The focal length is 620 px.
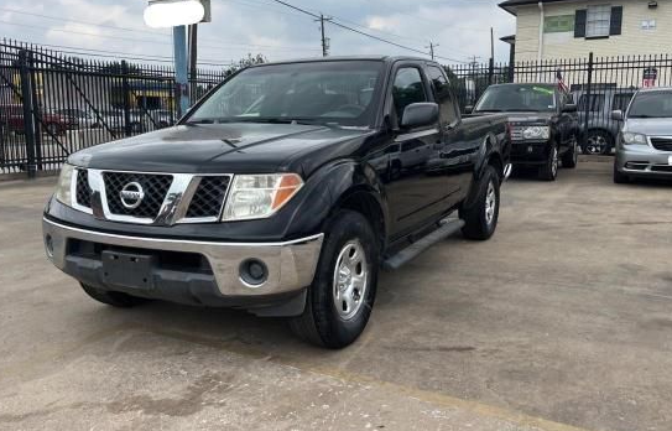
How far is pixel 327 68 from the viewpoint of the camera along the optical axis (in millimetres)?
4665

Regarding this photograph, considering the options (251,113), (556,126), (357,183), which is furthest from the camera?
(556,126)

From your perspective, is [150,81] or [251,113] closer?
[251,113]

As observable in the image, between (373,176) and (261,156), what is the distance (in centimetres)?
86

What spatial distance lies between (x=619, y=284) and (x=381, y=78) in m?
2.51

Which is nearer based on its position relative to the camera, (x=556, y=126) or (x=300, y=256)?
(x=300, y=256)

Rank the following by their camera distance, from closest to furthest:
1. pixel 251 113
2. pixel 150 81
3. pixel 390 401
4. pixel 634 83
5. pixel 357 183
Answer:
pixel 390 401
pixel 357 183
pixel 251 113
pixel 150 81
pixel 634 83

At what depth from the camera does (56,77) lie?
41.7 feet

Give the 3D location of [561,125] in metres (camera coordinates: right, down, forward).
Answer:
(4.25, -1.70, 11.86)

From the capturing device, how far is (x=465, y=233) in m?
6.47

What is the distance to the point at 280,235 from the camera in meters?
3.06

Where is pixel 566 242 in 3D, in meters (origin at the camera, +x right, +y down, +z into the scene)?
(2.36, 0.27, 6.48)

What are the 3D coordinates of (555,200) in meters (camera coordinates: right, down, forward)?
(3.25, -0.23, 9.34)

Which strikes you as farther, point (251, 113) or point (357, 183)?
point (251, 113)

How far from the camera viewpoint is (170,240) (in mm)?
3111

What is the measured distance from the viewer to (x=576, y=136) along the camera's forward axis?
45.9ft

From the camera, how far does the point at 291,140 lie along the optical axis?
3.59 meters

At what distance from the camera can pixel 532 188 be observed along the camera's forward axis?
10.6 m

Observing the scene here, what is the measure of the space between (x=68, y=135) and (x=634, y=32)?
23.8 metres

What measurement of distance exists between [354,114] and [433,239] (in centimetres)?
136

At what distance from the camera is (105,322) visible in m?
4.12

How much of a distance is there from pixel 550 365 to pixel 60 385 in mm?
2608

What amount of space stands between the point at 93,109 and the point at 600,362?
42.3 ft
